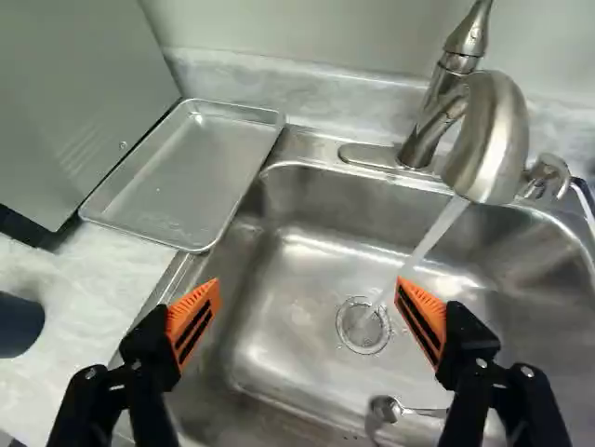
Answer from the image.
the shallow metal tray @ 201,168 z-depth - 39.8 centimetres
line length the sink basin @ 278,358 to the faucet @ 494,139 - 45.9 centimetres
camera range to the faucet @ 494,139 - 14.4 centimetres
